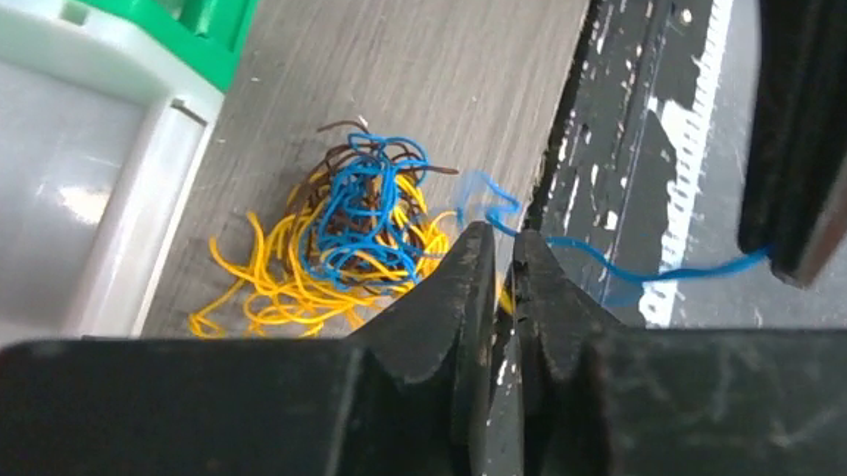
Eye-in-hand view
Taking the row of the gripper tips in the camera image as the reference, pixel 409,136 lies above it.
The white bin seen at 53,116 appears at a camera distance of 26.1 centimetres.
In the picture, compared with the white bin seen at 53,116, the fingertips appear lower.
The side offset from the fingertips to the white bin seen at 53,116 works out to 18.7 centimetres left.
